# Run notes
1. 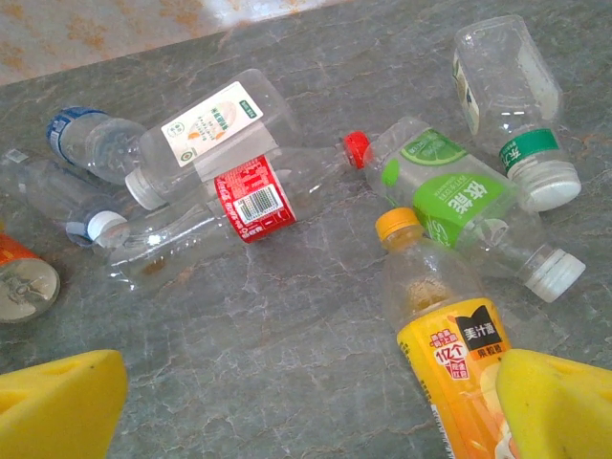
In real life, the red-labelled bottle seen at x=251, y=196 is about 8.7 inches long.
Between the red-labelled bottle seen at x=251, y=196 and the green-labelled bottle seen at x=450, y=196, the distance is 5.6 inches.
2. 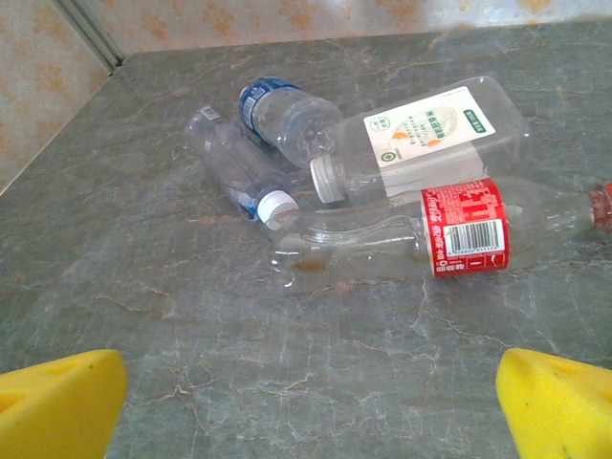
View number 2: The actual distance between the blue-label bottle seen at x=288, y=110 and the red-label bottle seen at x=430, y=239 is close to 6.7 inches.
